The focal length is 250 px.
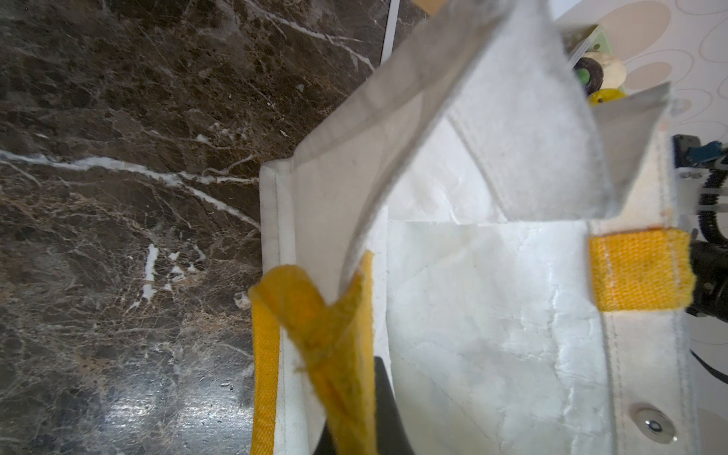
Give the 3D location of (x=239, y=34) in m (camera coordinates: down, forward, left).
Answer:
(-0.170, 0.237, 0.112)

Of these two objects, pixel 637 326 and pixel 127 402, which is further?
pixel 127 402

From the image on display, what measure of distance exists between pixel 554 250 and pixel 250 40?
0.983ft

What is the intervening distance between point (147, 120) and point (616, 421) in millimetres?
376

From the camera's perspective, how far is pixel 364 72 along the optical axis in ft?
0.974

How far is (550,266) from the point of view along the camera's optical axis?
0.160m

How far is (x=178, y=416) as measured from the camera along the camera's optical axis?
7.85 inches

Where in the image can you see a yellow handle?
[327,338]

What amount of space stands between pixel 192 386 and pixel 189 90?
230 mm

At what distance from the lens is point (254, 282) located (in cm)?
23.0

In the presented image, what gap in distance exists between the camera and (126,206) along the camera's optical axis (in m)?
0.193

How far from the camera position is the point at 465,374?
8.62 inches

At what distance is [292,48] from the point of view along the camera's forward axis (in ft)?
0.852

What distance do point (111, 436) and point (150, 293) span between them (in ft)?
0.313

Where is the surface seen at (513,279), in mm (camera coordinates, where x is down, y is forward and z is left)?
(34, 180, -109)

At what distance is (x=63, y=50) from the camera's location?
0.600ft

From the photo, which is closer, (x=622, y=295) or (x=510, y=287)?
(x=622, y=295)

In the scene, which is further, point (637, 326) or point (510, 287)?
point (510, 287)
